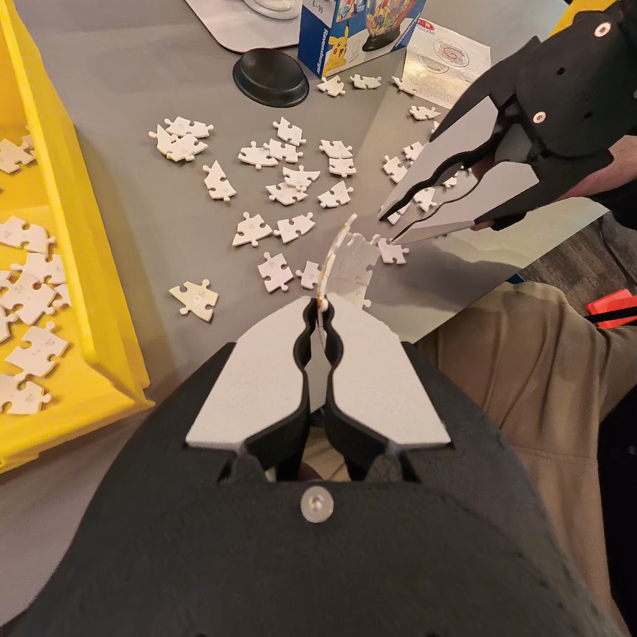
The spot at 534,322 appears at a camera distance of 34 cm.
Subtracting the depth of the spot at 274,345 from that of the spot at 118,404 gives 5 cm.
The distance separating the spot at 488,420 and the spot at 274,345 is roughly 7 cm.
The camera is separated from the spot at 623,248 by 151 cm.
Between the spot at 627,278 and the spot at 488,420, the greater distance from the camera belongs to the spot at 627,278.
Going straight from the spot at 627,278 to the spot at 534,322 covers 179 cm.
The estimated distance from the spot at 150,419 to the spot at 623,248 is 232 cm.
